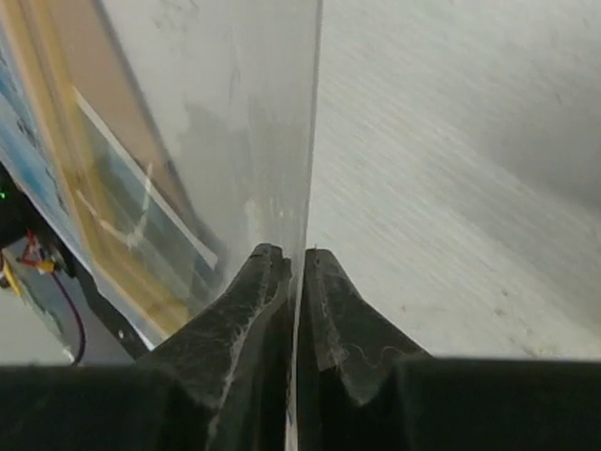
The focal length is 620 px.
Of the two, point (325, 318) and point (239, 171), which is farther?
point (239, 171)

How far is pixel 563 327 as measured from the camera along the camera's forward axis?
0.556ft

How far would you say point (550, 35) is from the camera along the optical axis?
125mm

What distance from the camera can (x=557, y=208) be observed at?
0.148 m

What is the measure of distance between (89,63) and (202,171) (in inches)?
3.71

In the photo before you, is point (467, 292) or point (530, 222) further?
point (467, 292)

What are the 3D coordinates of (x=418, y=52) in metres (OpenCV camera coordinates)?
(0.030, -0.044, 0.154)

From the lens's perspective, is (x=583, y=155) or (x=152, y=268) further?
(x=152, y=268)

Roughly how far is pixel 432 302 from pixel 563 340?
0.046 metres

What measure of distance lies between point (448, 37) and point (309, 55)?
0.175 ft

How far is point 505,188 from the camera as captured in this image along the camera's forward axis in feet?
0.515

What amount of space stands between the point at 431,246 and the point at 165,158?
16.4 centimetres

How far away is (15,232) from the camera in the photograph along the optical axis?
656 millimetres

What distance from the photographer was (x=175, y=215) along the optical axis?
1.115ft

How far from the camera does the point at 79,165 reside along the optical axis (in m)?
0.418

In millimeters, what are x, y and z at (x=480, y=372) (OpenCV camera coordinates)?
(10, 8, 34)

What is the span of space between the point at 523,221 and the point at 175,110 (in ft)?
0.553

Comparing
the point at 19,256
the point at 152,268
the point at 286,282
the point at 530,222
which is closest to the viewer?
the point at 286,282

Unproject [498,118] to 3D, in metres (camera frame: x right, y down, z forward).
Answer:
(0.047, -0.026, 0.146)

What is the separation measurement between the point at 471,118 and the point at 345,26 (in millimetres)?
44

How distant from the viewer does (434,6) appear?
5.59 inches

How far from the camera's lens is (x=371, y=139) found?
0.186 metres

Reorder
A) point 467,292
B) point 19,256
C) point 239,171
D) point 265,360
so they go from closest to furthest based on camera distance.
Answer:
point 265,360, point 467,292, point 239,171, point 19,256
